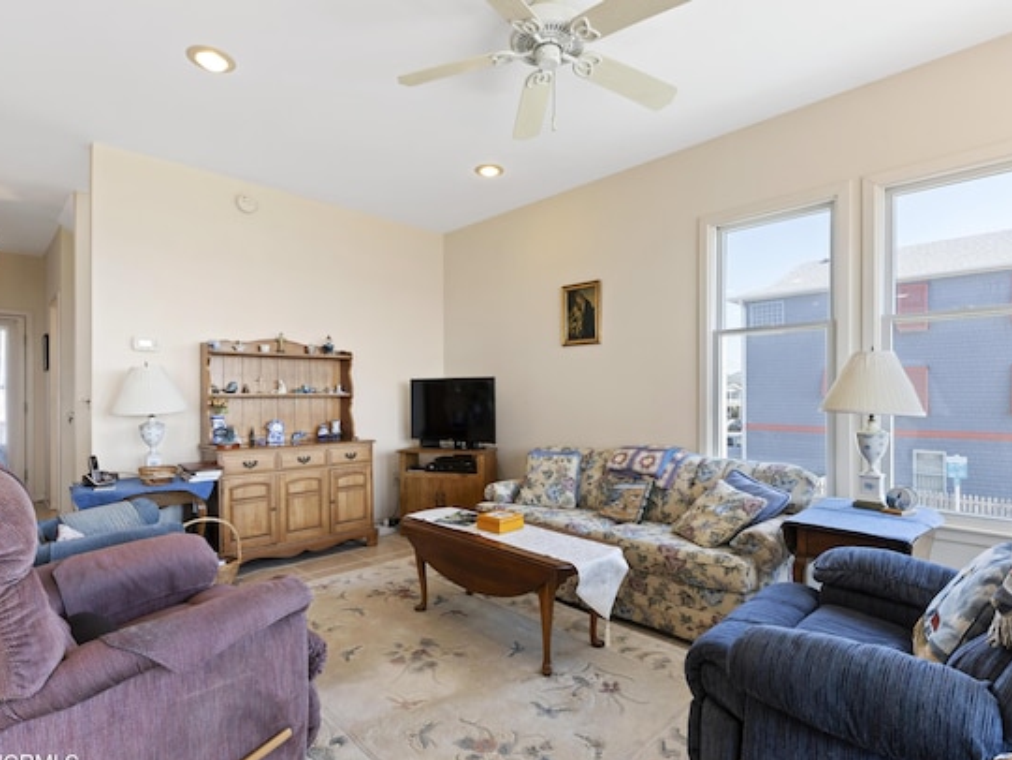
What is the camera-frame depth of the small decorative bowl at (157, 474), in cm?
331.2
